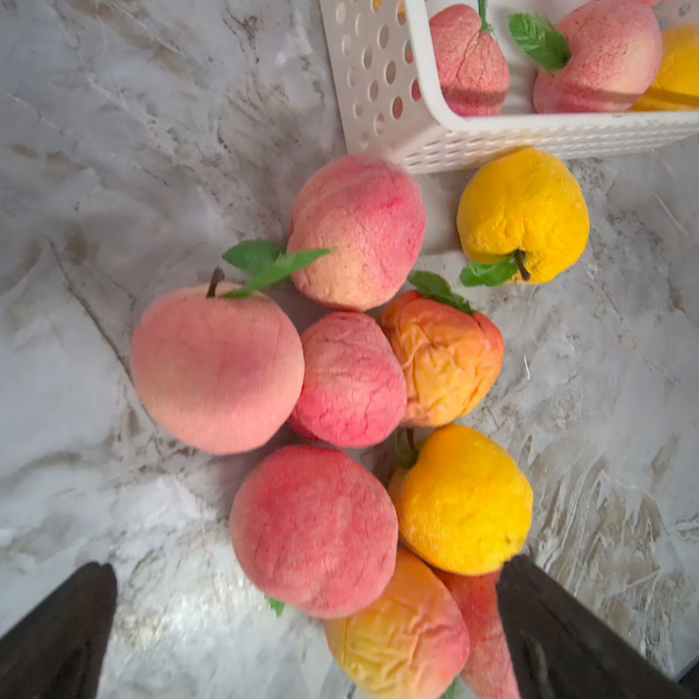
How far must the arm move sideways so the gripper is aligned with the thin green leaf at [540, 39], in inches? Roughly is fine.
6 inches to the right
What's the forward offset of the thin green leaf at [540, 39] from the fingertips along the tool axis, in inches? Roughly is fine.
11 inches
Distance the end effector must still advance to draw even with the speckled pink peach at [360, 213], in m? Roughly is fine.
0.11 meters
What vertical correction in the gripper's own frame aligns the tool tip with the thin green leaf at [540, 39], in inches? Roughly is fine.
5 inches up
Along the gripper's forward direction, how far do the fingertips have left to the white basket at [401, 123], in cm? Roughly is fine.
15 centimeters
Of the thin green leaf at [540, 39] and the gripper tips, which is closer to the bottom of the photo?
the gripper tips
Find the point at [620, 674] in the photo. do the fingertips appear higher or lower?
higher
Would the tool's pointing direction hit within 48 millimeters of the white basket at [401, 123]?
no
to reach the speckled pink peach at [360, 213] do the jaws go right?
yes
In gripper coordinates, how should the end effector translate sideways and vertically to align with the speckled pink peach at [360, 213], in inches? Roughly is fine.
1 inch to the right / 2 inches up
